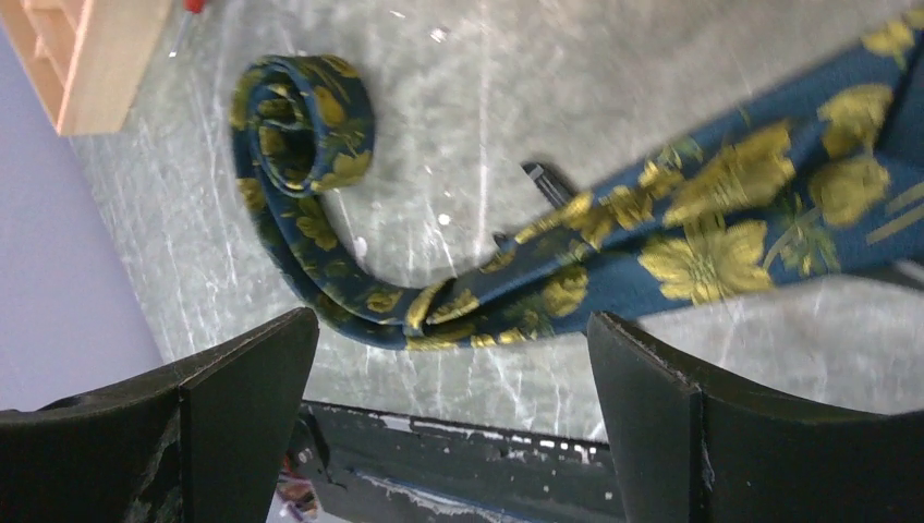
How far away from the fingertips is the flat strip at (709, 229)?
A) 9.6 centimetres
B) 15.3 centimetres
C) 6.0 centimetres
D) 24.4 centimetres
A)
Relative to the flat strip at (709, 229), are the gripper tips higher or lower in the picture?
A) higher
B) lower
B)
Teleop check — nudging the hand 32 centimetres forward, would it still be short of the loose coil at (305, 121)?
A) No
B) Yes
A)
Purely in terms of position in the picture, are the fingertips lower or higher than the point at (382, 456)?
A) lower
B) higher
B)
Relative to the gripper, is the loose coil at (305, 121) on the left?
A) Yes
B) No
A)
